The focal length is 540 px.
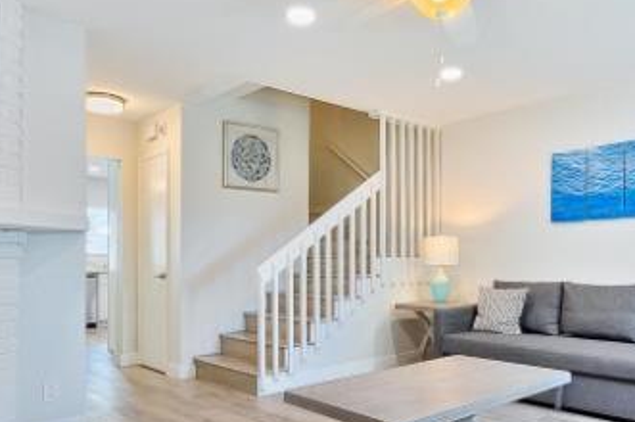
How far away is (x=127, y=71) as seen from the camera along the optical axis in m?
4.17

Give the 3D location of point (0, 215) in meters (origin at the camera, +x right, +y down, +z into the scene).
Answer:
(-1.35, 0.05, 2.56)

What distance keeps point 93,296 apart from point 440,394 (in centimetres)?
790

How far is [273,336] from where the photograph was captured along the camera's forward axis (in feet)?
14.2

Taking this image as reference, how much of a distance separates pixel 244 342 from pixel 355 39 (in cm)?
263

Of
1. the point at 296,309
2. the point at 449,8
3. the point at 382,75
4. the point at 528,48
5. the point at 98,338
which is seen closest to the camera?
the point at 449,8

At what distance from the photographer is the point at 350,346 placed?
460 cm

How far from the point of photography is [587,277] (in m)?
4.15

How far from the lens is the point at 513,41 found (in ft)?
11.0

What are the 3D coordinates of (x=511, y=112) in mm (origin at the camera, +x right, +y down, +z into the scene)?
(1797, -869, 4861)

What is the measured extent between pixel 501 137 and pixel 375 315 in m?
2.01

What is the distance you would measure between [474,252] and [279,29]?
9.26ft

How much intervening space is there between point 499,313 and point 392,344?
1.18 m

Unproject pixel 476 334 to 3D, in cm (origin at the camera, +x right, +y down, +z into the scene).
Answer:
(128, 99, 405)

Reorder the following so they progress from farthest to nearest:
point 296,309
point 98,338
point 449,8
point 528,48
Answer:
point 98,338
point 296,309
point 528,48
point 449,8

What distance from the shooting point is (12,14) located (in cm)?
309

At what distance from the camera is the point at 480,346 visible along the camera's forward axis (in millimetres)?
3851

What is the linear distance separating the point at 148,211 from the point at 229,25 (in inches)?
97.3

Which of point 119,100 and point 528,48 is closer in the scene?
point 528,48

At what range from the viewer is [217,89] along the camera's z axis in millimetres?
4445

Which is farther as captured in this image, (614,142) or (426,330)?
(426,330)

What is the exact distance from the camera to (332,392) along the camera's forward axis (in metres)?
2.25
